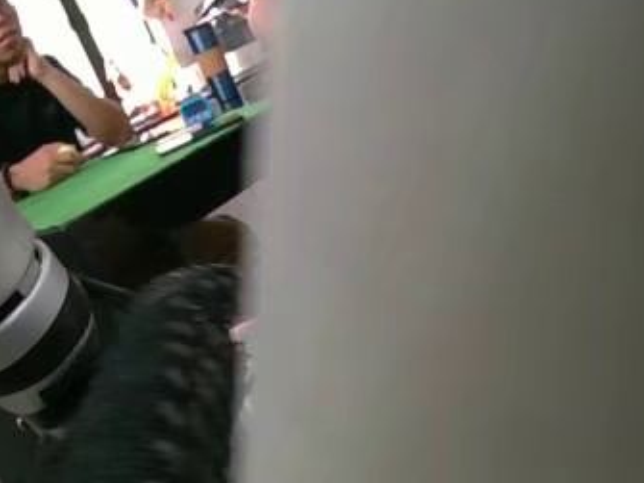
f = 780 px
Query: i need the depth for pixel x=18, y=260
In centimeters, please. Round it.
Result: 30 cm
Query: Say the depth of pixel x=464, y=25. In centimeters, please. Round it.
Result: 8 cm
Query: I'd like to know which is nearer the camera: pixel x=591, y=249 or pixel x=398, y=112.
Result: pixel x=591, y=249
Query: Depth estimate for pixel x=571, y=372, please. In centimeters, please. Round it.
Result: 6 cm
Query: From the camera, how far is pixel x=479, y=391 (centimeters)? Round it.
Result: 7 cm
